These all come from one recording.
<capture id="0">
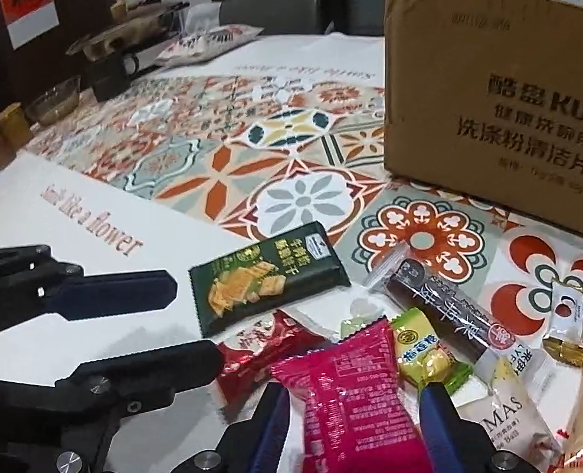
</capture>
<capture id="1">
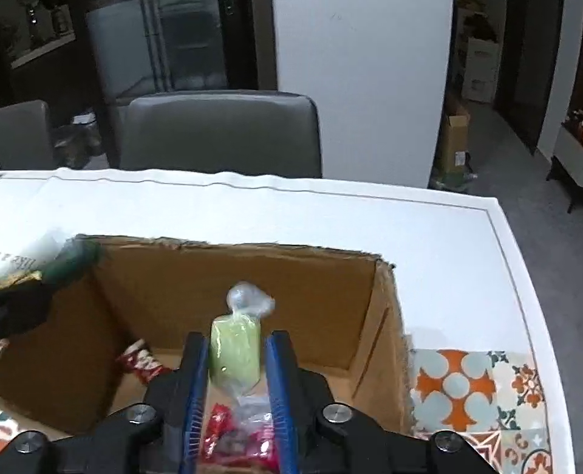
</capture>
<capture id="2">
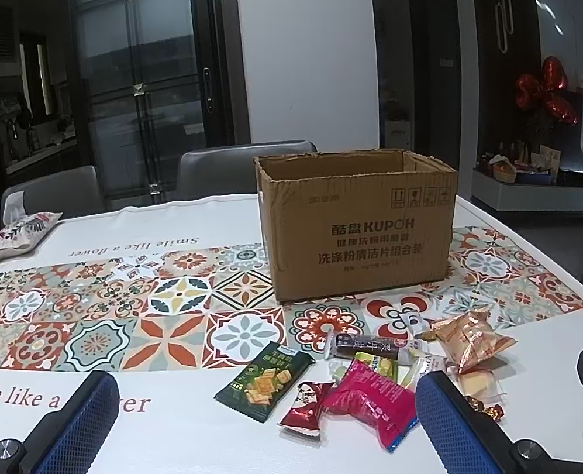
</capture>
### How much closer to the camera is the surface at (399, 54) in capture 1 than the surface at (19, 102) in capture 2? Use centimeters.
130.4 cm

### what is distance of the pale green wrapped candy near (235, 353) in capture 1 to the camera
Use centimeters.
11.1 cm

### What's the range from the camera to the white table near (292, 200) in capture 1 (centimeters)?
54.9 cm

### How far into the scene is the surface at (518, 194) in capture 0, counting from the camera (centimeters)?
20.9 cm

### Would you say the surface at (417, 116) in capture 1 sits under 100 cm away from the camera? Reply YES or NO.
NO

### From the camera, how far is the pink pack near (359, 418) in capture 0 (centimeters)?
12.0 cm

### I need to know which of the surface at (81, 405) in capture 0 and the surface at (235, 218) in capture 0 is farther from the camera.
the surface at (235, 218) in capture 0

